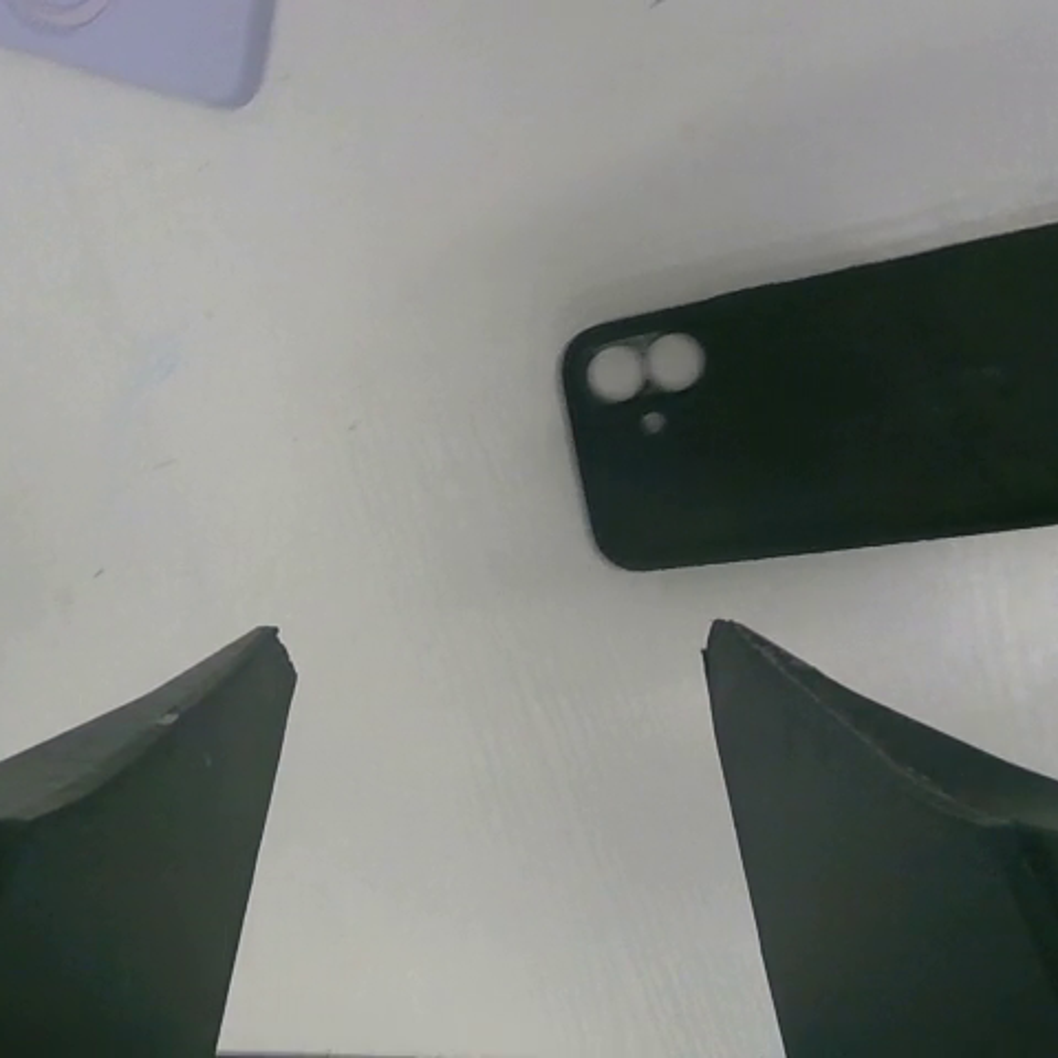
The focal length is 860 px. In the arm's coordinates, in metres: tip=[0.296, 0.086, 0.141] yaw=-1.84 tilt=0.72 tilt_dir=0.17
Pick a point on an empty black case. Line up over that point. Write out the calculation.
Empty black case: at (867, 397)
Where the gripper would land: (645, 506)
Error right in the image ≈ 0.060 m
Error up in the image ≈ 0.034 m
Image right, in the arm's axes = (cos(yaw), sin(yaw)) = (cos(-1.84), sin(-1.84)) = (-0.266, -0.964)
Image up, in the arm's axes = (-sin(yaw), cos(yaw)) = (0.964, -0.266)
Move = error right * image right + error up * image up = 0.060 * (-0.266, -0.964) + 0.034 * (0.964, -0.266) = (0.017, -0.067) m
New position = tip + move = (0.296, 0.086) + (0.017, -0.067) = (0.313, 0.019) m
Length of the move = sqrt(0.017^2 + (-0.067)^2) = 0.069 m
Lined up already (within 0.02 m)? 0.069 >= 0.02, so no
